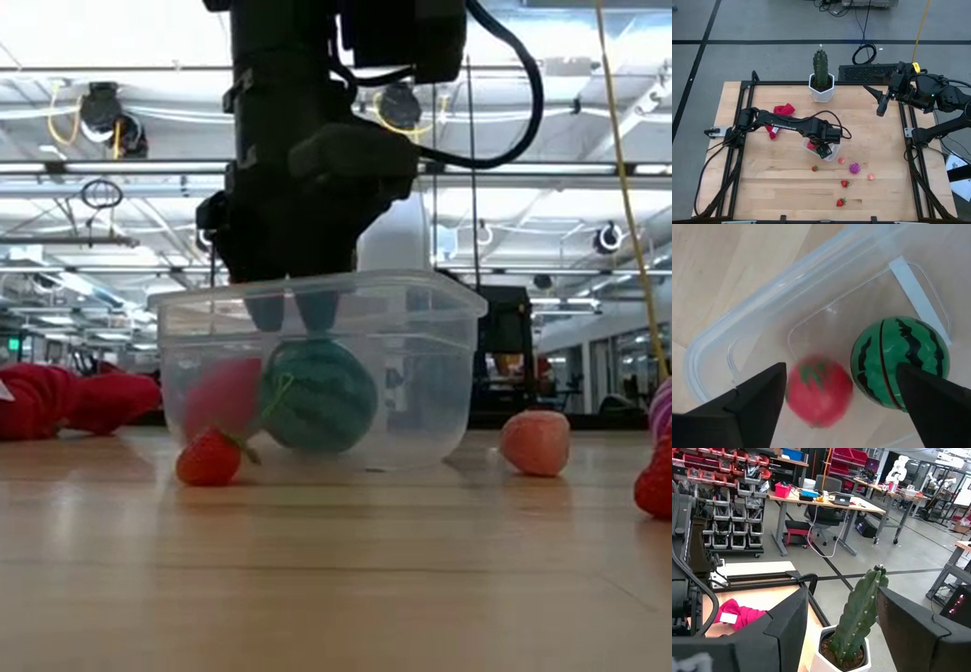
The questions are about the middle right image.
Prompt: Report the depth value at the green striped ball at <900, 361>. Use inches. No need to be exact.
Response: 4

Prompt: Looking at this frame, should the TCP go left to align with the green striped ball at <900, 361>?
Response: no

